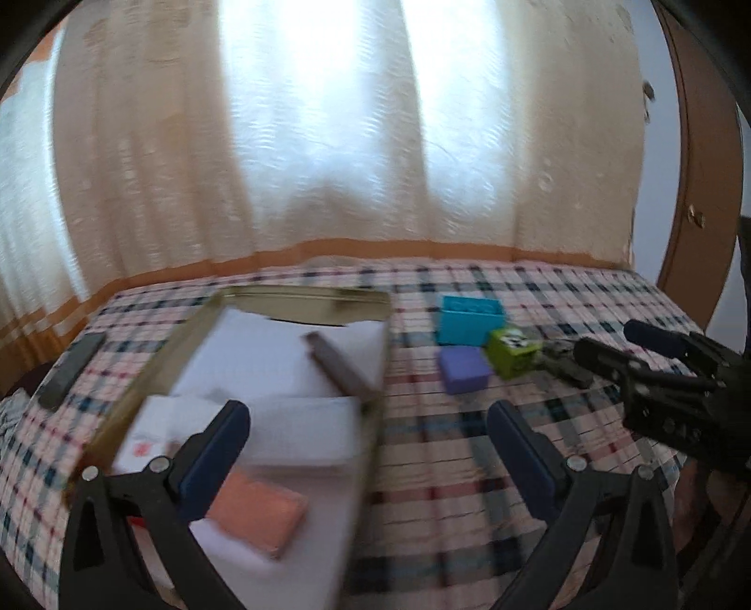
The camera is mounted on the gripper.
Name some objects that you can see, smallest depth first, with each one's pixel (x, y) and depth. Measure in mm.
orange block: [266, 516], 126 mm
green cube: [512, 351], 226 mm
purple cube: [463, 369], 228 mm
teal plastic block: [463, 321], 263 mm

